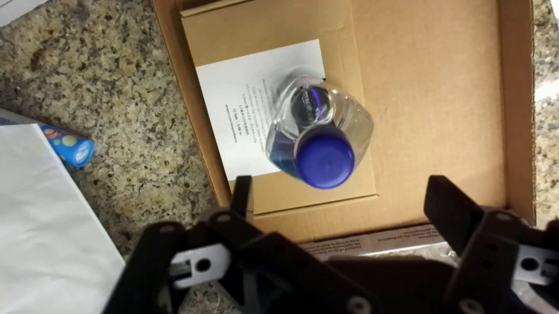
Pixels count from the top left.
From where this photo was taken, how far away is the cardboard tray at 440,105? Give it in inches. Answer: 13.6
How distant is the spot at 212,102 from the cardboard tray at 440,105? Give it in inches. Answer: 9.7
Calculate the distance from the spot at 498,147 to the spot at 461,234. Give it in inches. Answer: 11.1
